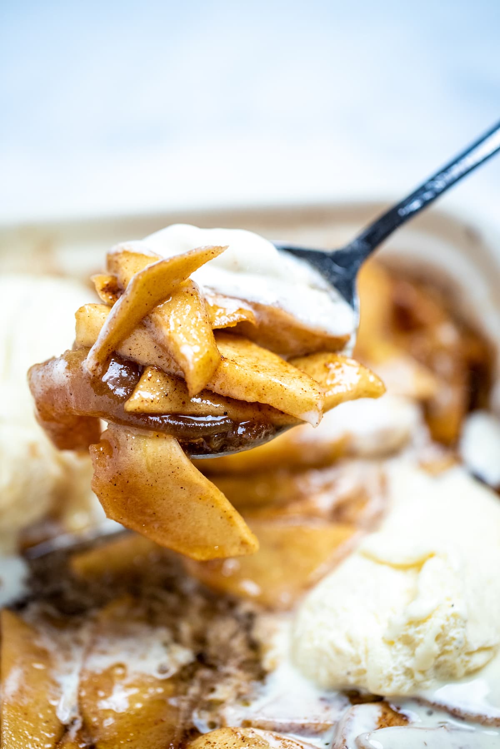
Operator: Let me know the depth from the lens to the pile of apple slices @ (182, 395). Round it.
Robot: 23 cm.
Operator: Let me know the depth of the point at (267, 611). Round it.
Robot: 31 cm.
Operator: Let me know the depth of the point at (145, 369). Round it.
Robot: 23 cm.
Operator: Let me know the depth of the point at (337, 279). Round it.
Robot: 29 cm.
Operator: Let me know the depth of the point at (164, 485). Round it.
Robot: 23 cm.
